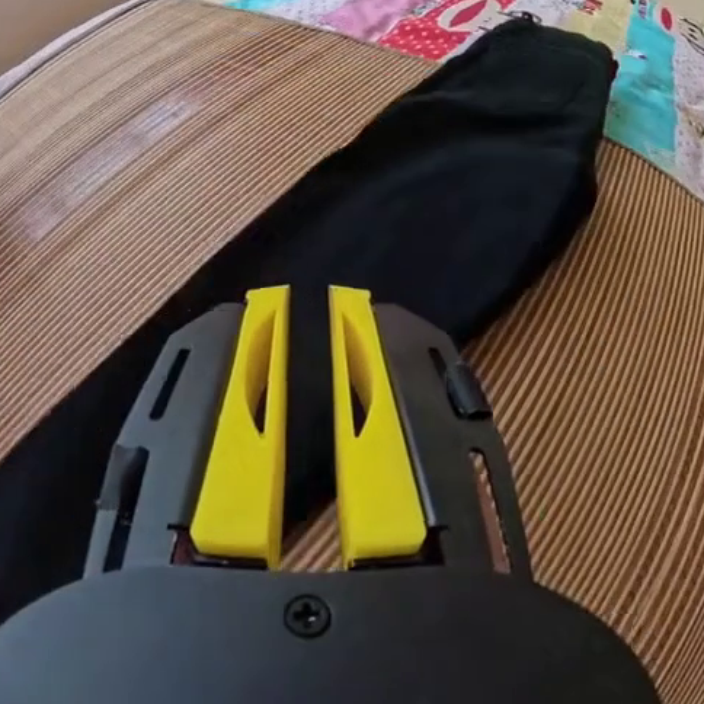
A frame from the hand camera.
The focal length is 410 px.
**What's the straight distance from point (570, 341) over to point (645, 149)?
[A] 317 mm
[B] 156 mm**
[A]

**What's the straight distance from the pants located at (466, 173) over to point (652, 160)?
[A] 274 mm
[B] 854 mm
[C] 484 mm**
[A]

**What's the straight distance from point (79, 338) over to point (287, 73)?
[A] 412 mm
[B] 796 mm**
[A]

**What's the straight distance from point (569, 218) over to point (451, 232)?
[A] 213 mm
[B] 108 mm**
[B]

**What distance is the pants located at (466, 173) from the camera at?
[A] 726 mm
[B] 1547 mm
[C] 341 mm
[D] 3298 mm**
[C]

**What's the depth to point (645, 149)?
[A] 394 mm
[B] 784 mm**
[A]

